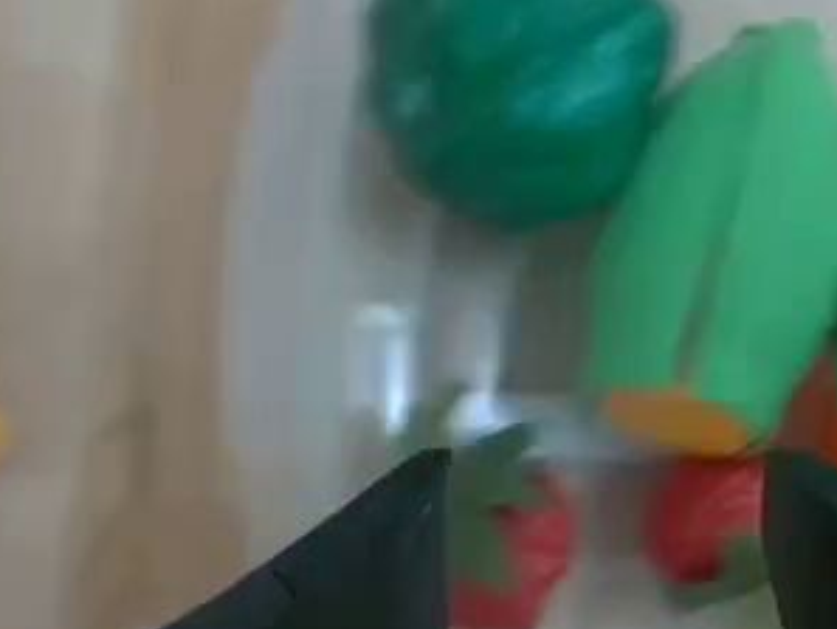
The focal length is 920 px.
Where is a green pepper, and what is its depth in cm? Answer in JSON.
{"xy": [525, 35], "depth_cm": 14.5}
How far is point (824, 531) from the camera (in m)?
0.088
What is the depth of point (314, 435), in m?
0.169
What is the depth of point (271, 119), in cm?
17.5
